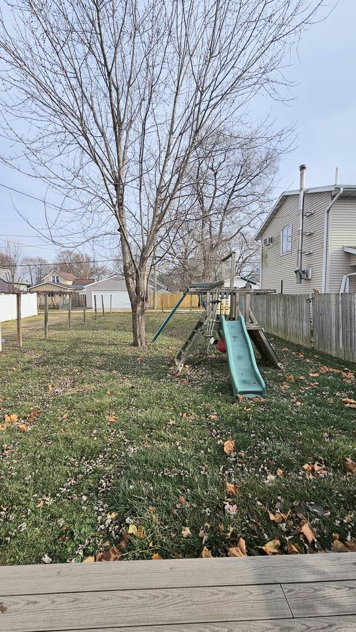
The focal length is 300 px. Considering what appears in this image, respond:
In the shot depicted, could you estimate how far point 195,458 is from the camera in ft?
9.21

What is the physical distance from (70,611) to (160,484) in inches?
49.7

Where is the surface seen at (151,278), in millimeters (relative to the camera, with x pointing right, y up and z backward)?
(-3262, 4654, -38000)

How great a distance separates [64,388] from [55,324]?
12521 mm

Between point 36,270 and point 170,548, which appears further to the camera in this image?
point 36,270

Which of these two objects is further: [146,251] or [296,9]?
[146,251]

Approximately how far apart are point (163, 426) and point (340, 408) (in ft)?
7.56

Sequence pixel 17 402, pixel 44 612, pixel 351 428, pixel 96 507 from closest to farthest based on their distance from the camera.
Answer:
pixel 44 612 → pixel 96 507 → pixel 351 428 → pixel 17 402

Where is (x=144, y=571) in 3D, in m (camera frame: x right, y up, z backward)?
(-0.15, -1.18, -1.41)

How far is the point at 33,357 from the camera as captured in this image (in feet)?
24.2

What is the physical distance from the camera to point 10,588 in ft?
4.34

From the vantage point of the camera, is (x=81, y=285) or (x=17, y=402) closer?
(x=17, y=402)

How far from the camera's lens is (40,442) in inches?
126

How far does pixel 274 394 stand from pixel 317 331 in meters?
4.30

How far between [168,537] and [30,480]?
1329 mm

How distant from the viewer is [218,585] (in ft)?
4.36

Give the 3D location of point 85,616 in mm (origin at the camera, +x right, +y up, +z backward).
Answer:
(-362, -1180, -1191)

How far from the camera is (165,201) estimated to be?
714cm

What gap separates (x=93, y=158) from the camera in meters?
6.45

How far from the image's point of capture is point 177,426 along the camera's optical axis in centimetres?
347

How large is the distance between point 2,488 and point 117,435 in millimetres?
1146

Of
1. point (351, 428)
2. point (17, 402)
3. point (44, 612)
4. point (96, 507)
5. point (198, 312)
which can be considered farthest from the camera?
point (198, 312)

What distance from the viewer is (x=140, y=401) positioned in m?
4.23
